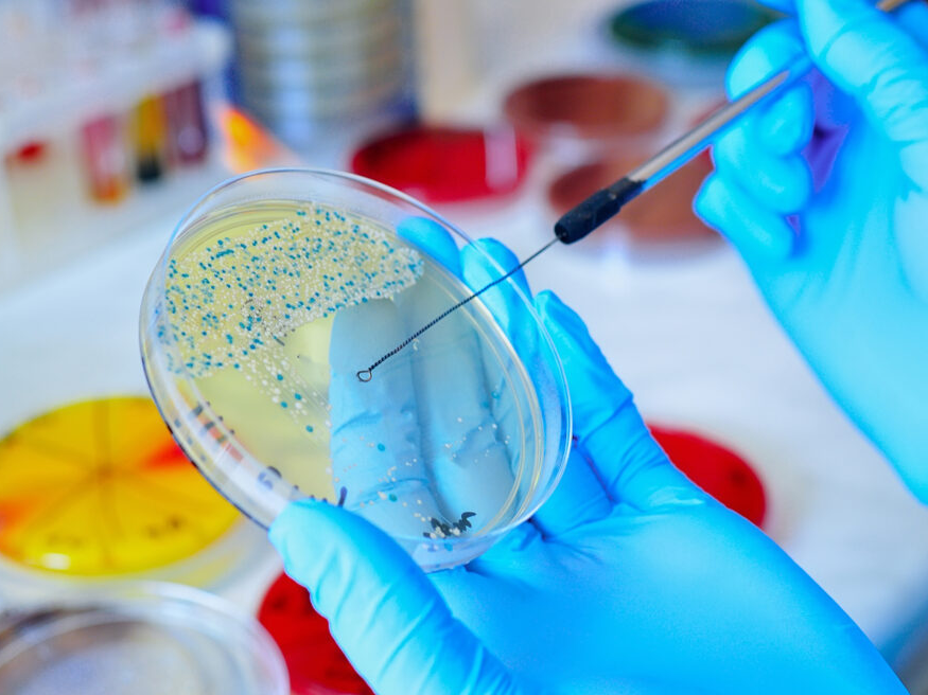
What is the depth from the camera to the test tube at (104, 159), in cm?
77.6
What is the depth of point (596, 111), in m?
0.853
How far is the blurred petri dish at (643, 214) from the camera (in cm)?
77.8
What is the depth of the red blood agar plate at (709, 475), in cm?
65.2
